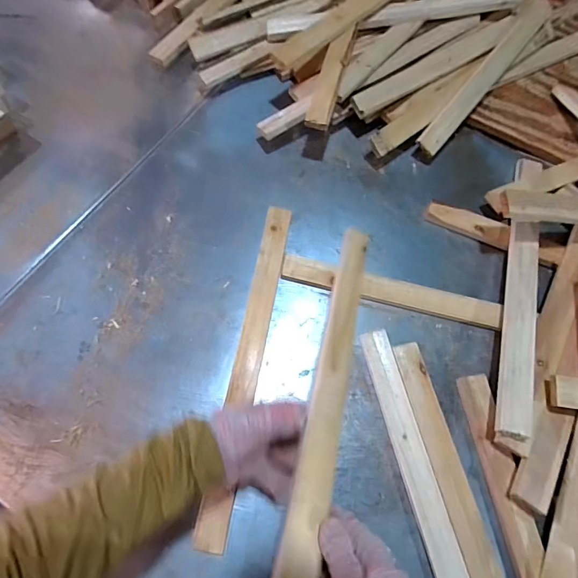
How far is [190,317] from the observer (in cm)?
59.5

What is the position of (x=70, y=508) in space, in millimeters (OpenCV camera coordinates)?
(-176, 177, 312)

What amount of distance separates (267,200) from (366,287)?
23.0 centimetres

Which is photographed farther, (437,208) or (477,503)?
(437,208)

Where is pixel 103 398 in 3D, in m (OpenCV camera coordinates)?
(-0.259, 0.154, 0.543)

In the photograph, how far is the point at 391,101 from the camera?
0.679 metres

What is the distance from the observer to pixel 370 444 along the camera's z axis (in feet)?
1.758

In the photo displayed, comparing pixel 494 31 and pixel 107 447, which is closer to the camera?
pixel 107 447

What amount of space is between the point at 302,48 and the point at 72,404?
671mm

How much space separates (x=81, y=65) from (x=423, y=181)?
71.3 centimetres

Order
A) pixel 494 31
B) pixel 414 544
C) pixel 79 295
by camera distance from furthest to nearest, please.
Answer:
pixel 494 31
pixel 79 295
pixel 414 544

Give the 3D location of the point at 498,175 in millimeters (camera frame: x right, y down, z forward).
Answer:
(379, -205, 702)

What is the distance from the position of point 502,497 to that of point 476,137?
2.026ft

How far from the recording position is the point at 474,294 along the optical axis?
64.7 cm

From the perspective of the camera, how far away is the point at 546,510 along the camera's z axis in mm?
468

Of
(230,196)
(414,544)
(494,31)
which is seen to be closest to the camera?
(414,544)

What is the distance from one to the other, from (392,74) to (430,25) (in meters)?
0.147

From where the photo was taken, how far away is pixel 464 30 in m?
0.742

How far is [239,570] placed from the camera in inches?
18.72

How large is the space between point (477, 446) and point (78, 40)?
106.2 cm

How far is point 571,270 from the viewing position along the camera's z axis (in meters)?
0.617

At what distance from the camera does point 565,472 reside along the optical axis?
0.495 m

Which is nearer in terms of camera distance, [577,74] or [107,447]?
[107,447]
